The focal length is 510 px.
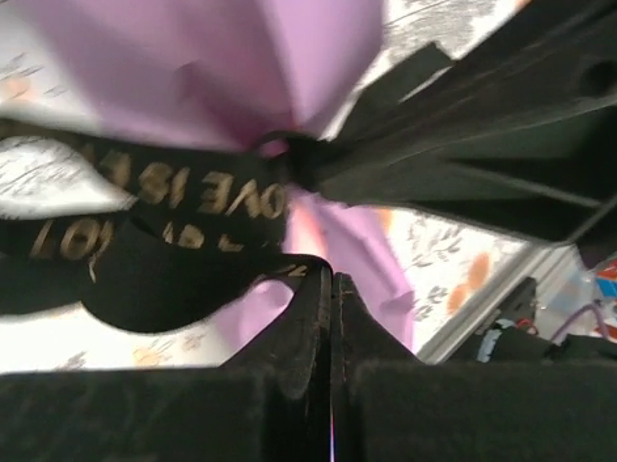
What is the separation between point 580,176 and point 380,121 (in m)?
0.06

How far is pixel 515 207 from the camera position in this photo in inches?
6.08

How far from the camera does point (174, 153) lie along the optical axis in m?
0.14

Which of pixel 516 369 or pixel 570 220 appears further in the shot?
pixel 570 220

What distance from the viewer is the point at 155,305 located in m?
0.14

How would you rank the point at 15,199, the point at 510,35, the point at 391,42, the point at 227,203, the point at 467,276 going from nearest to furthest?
the point at 510,35
the point at 227,203
the point at 15,199
the point at 391,42
the point at 467,276

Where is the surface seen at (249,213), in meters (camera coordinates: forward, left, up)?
(0.147, 0.017, 0.005)

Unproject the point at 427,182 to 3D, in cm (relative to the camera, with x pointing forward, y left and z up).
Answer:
(14.6, -3.4, 1.4)

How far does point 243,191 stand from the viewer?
145 millimetres

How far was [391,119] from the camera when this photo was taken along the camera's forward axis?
138 millimetres

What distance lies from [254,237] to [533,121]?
3.14 inches

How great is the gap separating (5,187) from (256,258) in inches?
4.70

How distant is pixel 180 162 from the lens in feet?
0.46

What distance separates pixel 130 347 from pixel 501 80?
0.709 feet

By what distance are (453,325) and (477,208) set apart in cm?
35.8

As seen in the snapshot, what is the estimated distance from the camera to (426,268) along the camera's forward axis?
0.43m

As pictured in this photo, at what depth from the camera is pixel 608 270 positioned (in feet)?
0.49

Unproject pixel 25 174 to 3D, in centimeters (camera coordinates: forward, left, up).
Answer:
(20.7, 11.3, 2.3)

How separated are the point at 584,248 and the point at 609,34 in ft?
0.23

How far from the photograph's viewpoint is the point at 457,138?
0.412ft

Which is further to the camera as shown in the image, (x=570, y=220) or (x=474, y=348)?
(x=474, y=348)

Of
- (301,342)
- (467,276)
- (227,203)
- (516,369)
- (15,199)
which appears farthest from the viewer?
(467,276)

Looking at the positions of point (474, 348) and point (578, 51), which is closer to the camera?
point (578, 51)
